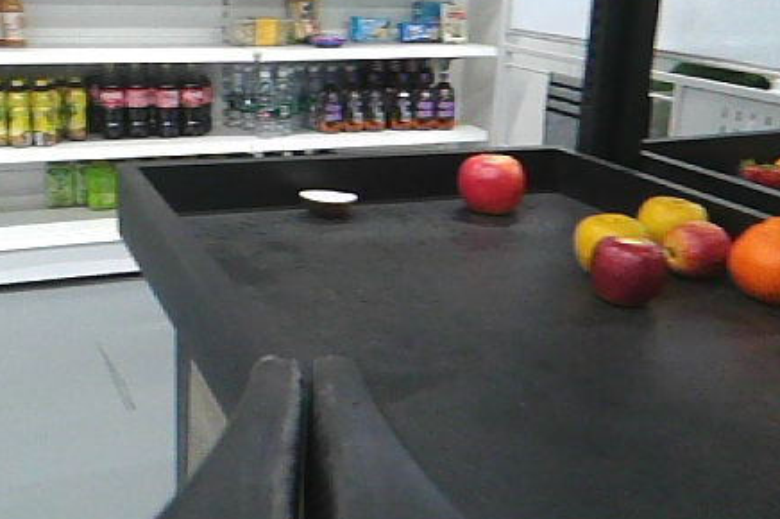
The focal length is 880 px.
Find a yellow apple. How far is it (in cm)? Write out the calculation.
Position in the image: (598, 226)
Edges: (575, 249), (632, 218)
Apparent size = √((632 − 575)² + (249 − 218)²) = 65 px
True size ≈ 7.5 cm
Distance = focal length × true size / apparent size = 880 × 7.5 / 65 = 101.5 cm
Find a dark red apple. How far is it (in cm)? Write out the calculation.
Position in the image: (491, 178)
Edges: (458, 184), (525, 184)
Apparent size = 525 − 458 = 67 px
True size ≈ 9.2 cm
Distance = focal length × true size / apparent size = 880 × 9.2 / 67 = 120.8 cm
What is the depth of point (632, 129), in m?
1.380
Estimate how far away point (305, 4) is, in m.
3.078
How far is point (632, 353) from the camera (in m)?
0.853
